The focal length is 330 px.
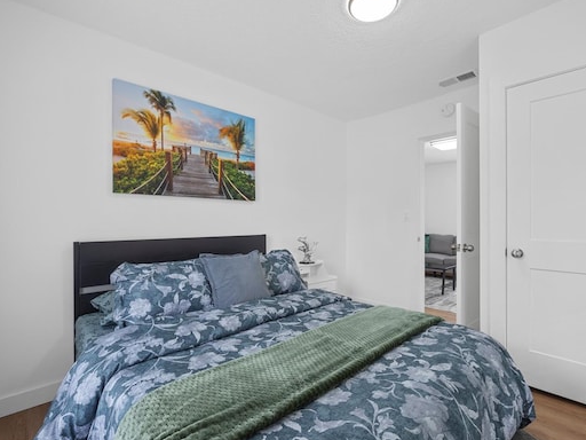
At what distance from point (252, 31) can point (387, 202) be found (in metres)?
2.44

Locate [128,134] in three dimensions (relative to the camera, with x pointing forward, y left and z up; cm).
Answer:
(263, 122, 63)

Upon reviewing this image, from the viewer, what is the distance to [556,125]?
6.74 feet

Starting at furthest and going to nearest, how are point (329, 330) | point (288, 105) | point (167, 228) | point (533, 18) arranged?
point (288, 105)
point (167, 228)
point (533, 18)
point (329, 330)

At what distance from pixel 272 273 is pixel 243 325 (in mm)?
863

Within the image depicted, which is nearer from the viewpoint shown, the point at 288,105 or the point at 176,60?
the point at 176,60

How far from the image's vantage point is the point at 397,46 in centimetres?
257

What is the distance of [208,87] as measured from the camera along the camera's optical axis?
3112mm

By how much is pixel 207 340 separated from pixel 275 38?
7.07ft

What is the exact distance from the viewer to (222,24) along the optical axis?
240cm

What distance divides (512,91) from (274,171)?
2.25m

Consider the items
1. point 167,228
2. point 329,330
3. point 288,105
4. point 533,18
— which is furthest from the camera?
point 288,105

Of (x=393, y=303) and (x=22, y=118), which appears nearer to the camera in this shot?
(x=22, y=118)

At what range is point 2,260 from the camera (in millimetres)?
2176

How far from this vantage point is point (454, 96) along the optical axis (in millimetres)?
3370

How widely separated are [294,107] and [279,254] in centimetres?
188

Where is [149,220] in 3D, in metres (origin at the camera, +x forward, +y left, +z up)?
(2.75, 1.13, -0.01)

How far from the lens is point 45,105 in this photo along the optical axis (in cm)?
233

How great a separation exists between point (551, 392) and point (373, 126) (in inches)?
128

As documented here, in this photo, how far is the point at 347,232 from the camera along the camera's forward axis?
4478mm

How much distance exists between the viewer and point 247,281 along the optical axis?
2324 millimetres

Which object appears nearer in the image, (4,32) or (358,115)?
(4,32)

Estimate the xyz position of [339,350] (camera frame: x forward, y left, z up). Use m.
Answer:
(1.45, -0.21, -0.58)
